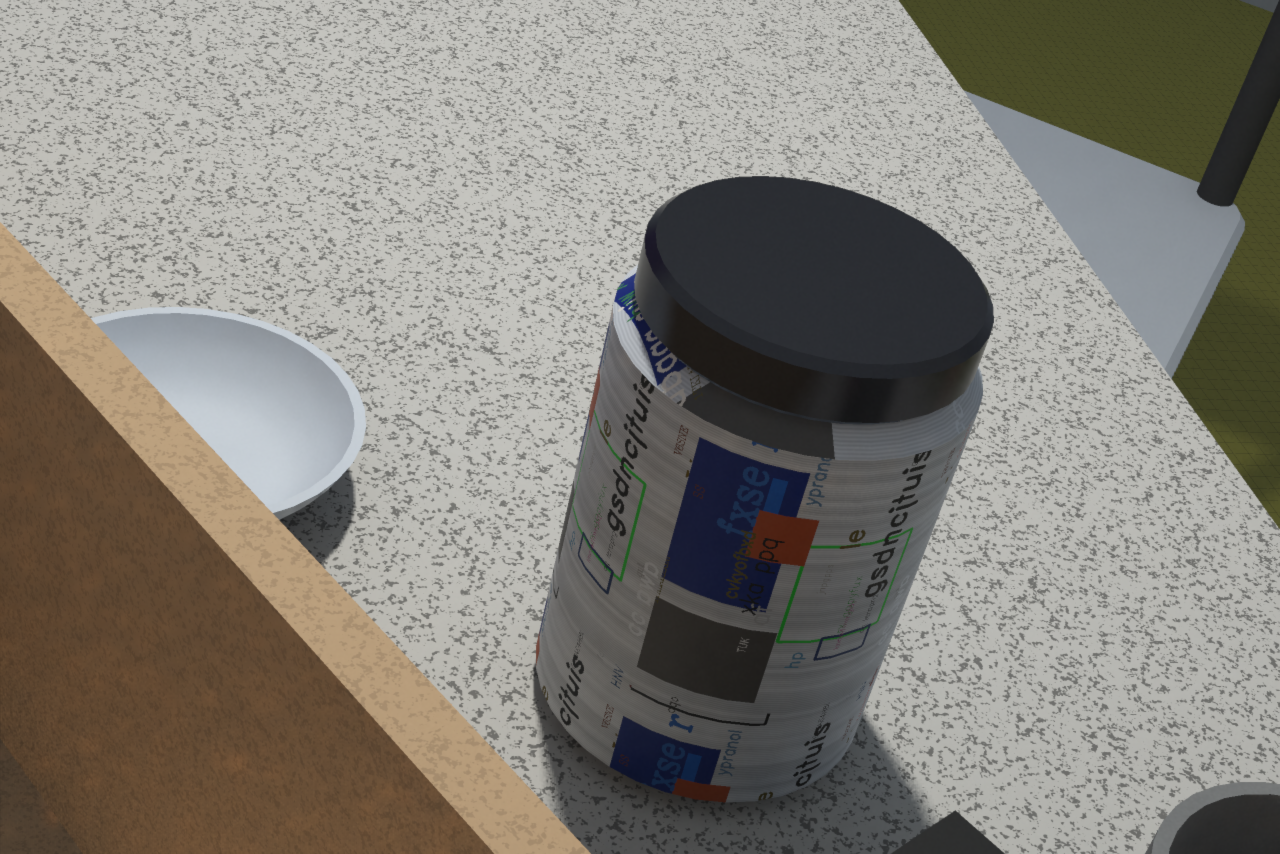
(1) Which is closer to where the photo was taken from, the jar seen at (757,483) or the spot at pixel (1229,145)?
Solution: jar seen at (757,483)
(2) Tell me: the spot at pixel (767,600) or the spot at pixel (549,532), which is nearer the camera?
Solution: spot at pixel (767,600)
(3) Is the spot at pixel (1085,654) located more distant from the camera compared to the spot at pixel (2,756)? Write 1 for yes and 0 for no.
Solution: 1
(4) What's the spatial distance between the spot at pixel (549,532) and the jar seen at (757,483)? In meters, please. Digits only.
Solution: 0.139
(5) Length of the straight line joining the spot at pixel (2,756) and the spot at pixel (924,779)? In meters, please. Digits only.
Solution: 0.216
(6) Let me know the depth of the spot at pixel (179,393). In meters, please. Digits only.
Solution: 0.507
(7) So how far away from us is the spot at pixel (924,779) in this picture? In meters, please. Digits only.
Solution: 0.452
